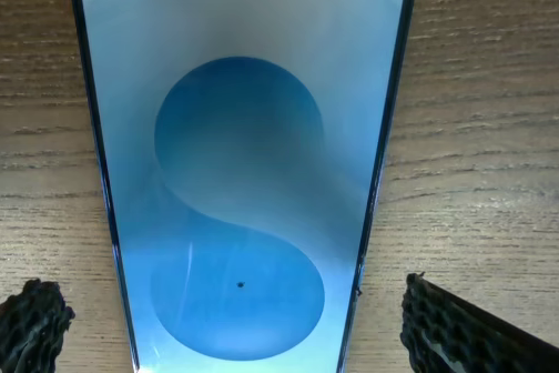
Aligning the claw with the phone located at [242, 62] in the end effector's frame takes 2 millimetres right and 58 millimetres up.
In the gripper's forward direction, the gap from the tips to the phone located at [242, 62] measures 22 millimetres.
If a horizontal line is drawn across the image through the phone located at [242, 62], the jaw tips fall below it.
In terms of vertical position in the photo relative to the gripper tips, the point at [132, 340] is further down.
